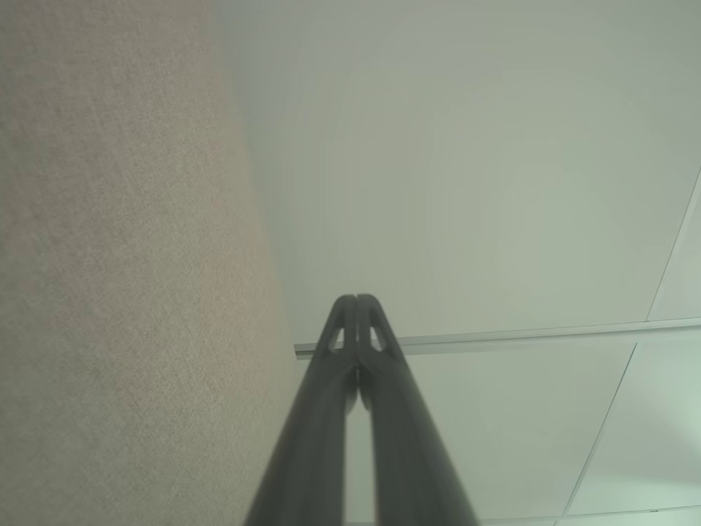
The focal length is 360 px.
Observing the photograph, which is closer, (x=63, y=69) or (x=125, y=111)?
(x=63, y=69)

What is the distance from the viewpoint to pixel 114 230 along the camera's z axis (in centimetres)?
19.7

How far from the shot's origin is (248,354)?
14.32 inches

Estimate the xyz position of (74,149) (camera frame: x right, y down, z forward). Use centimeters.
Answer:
(-13.4, -5.5, 17.6)

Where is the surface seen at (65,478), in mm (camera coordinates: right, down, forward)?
(-132, 100, 159)

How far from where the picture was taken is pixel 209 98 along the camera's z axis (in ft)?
1.102

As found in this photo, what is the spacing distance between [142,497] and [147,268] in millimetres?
135

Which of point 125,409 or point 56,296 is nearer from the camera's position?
point 56,296

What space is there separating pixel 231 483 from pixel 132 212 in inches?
9.45

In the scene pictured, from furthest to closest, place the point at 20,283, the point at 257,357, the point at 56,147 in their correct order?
the point at 257,357 → the point at 56,147 → the point at 20,283

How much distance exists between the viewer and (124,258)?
0.203 metres

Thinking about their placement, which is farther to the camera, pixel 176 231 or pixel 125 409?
pixel 176 231

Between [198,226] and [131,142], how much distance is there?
0.272 feet

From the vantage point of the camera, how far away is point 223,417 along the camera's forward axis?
0.298 m

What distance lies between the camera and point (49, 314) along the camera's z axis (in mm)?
157

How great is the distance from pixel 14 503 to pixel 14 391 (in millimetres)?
47

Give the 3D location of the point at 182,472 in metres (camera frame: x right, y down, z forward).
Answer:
(-0.115, 0.144, 0.239)

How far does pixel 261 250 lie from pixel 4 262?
0.304 metres

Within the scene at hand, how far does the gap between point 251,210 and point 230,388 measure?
0.674ft

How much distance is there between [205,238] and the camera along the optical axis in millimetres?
295

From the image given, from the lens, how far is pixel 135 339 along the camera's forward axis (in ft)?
0.677

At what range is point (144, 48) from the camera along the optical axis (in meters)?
0.238

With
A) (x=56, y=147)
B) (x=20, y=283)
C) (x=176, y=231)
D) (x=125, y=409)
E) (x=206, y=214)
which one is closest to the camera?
(x=20, y=283)
